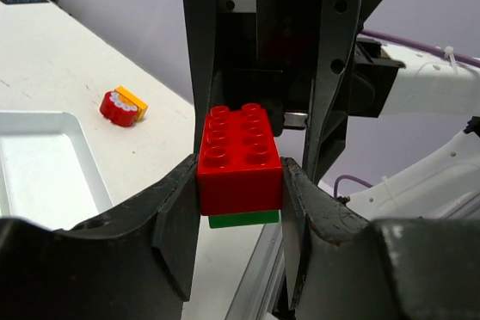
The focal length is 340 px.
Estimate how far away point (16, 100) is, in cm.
50.5
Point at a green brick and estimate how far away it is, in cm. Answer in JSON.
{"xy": [255, 218], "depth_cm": 13.5}
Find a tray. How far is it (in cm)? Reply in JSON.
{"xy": [55, 189], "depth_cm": 43.2}
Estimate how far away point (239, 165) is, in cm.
12.5
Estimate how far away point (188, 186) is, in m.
0.113
